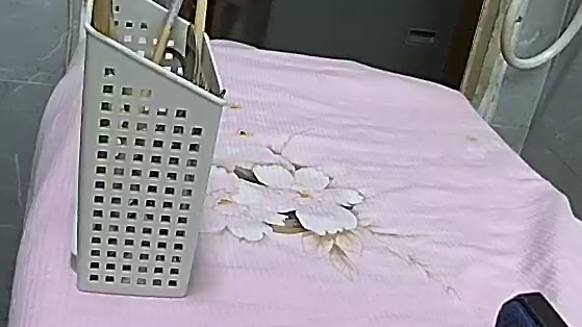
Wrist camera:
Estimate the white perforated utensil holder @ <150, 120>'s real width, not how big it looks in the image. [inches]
2.8 inches.
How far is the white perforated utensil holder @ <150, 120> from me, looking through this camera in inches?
12.9 inches.
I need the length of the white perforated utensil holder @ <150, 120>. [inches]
7.4 inches.
